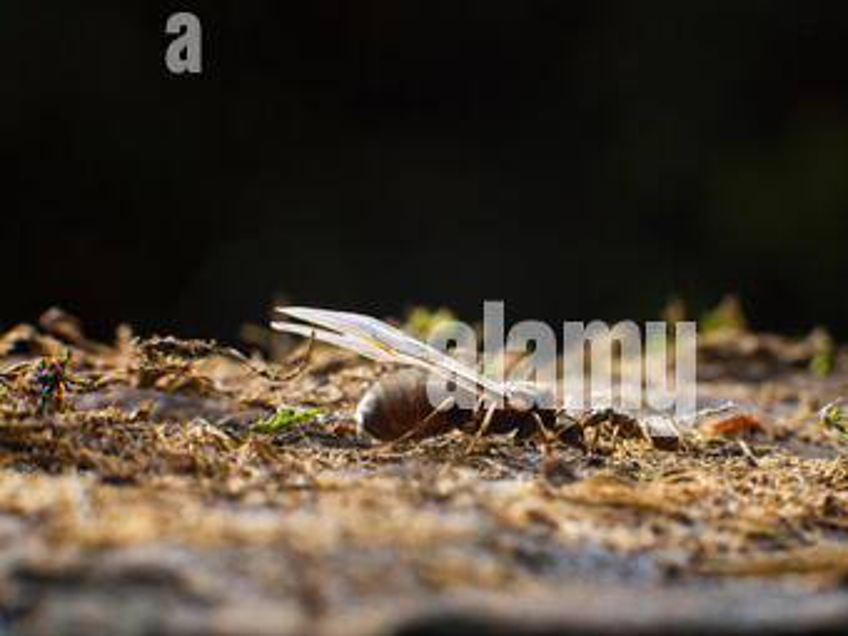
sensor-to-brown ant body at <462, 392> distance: 4.2 centimetres
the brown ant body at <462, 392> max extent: 1.4 centimetres
